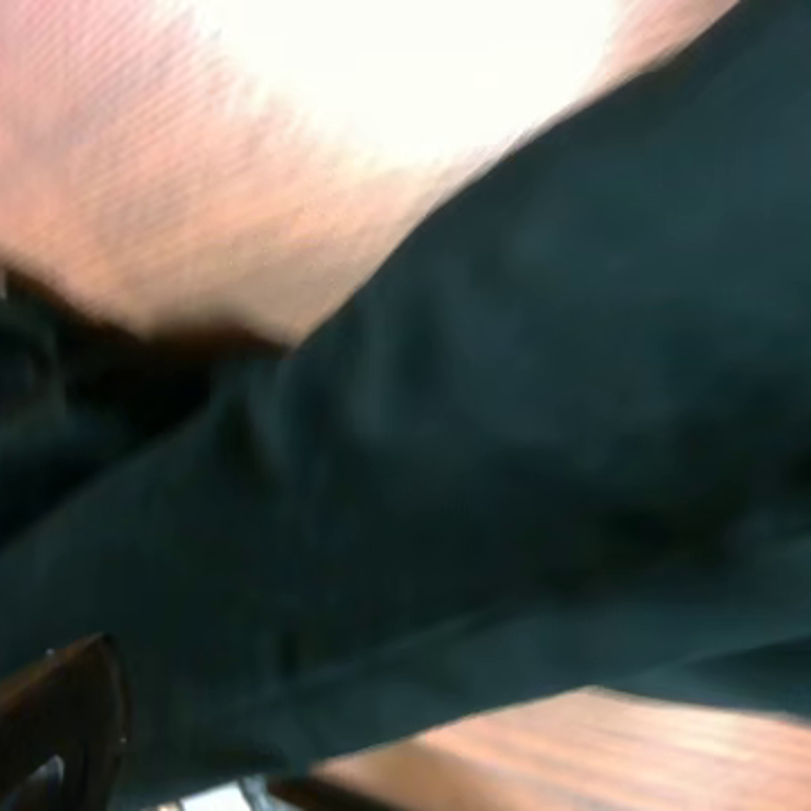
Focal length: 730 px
How much lateral travel brings the tool tip in line with the garment near (706, 408)? A rough figure will do.
Answer: 4 cm right.
In gripper-forward terms, how far away is the garment near (706, 408) from the tips? A rough figure will do.
Answer: Around 6 cm.
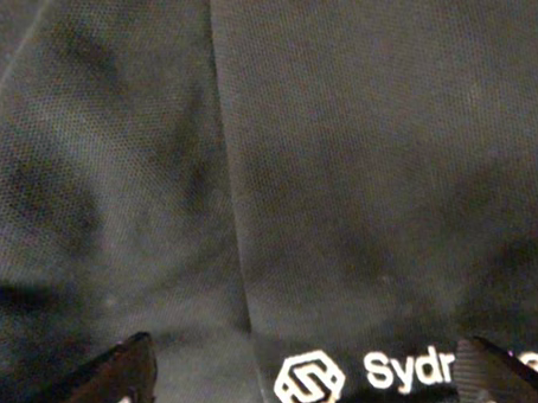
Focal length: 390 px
How much lateral travel brings the tool tip in line with the garment near (271, 181)? A rough figure will do.
Answer: 1 cm left.
In gripper-forward terms, how far away is the garment near (271, 181) from the tips? A rough figure will do.
Answer: Around 3 cm.
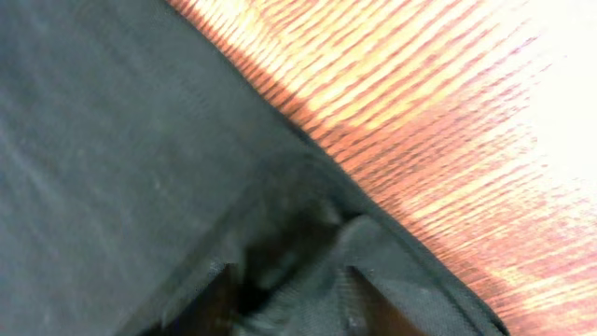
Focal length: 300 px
How much lateral travel brings the tool tip in line with the garment near (156, 161)? A rough figure will do.
Answer: 5 cm left.
In gripper-forward terms, how far away is the garment near (156, 161) from the tips? A rough figure will do.
Answer: Around 3 cm.
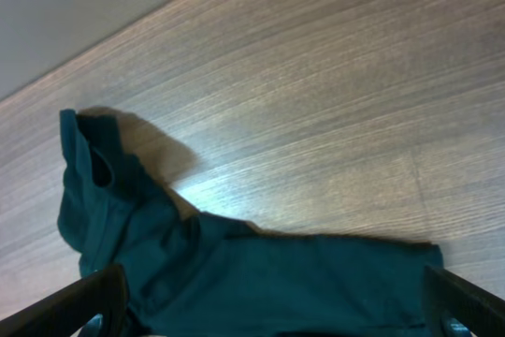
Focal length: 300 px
How much lateral travel brings the tool tip in line with the garment near (224, 281)? A rough figure will do.
Answer: 7 cm left.
In gripper-forward terms, how far away is the garment near (224, 281) from the tips? A rough figure will do.
Answer: Around 21 cm.
